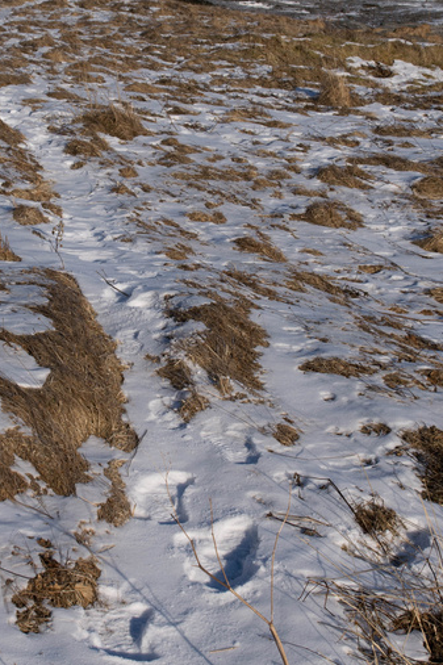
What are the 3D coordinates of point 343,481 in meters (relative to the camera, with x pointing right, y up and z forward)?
(0.56, -0.68, 4.66)

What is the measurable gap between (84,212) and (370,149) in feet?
15.1

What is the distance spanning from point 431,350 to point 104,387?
2.27 metres

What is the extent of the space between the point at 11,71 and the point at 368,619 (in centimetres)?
1118

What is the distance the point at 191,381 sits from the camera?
537 centimetres

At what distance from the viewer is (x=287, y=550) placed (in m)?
4.16

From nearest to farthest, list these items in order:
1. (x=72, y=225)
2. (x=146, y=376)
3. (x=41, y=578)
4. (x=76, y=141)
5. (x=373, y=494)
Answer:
(x=41, y=578)
(x=373, y=494)
(x=146, y=376)
(x=72, y=225)
(x=76, y=141)

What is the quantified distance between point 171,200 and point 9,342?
4.00 m

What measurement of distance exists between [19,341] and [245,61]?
38.6 ft

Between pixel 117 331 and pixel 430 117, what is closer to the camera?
pixel 117 331

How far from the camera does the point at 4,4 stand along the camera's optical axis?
1972 centimetres

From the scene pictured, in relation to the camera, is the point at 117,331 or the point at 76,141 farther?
the point at 76,141

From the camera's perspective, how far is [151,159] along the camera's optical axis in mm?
10216

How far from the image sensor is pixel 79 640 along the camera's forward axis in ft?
11.6

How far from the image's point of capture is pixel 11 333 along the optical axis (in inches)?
208

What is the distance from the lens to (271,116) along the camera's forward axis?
12745 millimetres

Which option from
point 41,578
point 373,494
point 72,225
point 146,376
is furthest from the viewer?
point 72,225

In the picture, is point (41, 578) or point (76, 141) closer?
point (41, 578)

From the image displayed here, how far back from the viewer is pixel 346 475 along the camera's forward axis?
15.5 ft

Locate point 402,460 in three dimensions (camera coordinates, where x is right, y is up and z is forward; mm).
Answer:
(870, -607, 4865)

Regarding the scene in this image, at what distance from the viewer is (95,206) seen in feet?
27.9

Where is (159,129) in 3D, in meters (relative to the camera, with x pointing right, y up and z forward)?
(-0.74, 2.44, 11.50)

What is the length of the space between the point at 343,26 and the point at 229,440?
56.7ft
